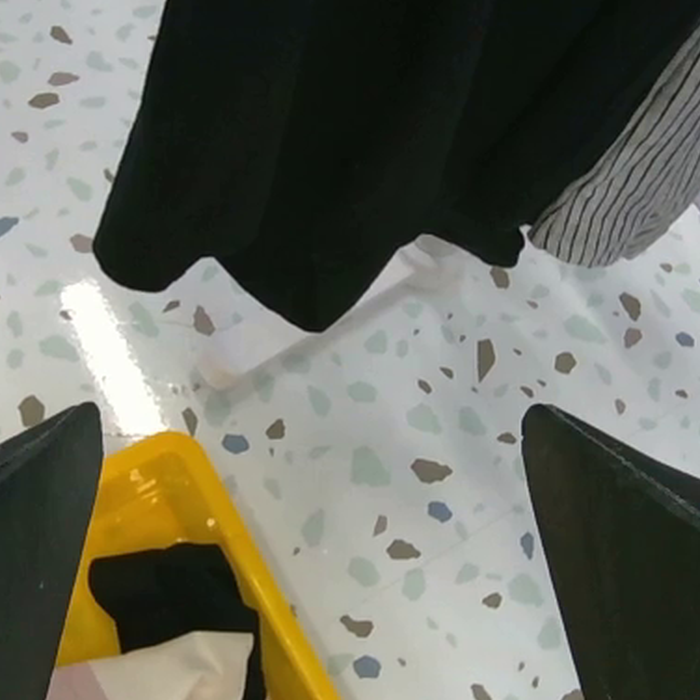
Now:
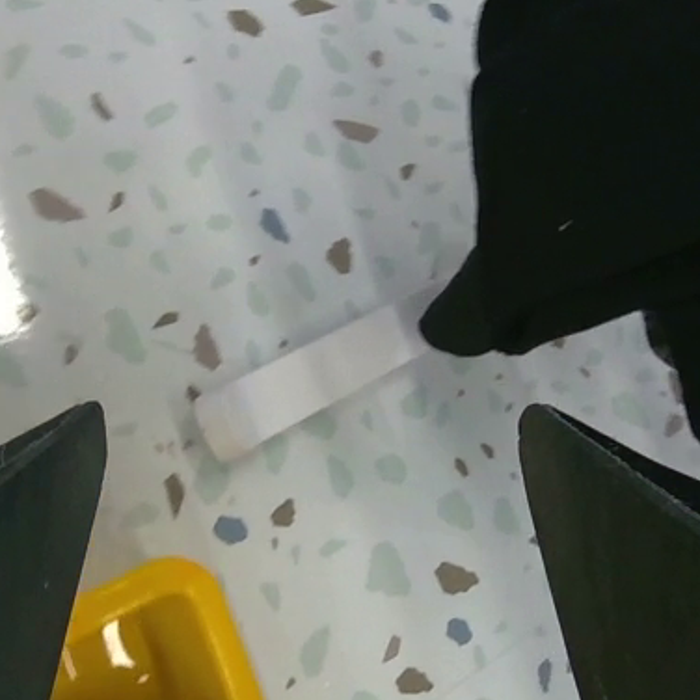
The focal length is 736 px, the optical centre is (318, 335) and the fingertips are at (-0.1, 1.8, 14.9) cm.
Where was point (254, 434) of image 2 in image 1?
[240, 371]
